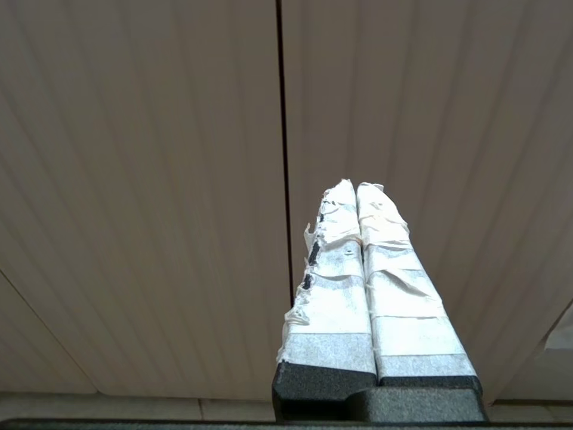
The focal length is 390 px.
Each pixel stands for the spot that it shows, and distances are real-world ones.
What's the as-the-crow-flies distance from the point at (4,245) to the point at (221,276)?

0.272 metres

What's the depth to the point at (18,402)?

0.872 metres

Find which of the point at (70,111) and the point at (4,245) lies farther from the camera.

the point at (4,245)

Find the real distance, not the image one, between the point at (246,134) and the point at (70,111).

0.165 metres

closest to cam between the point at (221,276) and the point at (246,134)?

the point at (246,134)

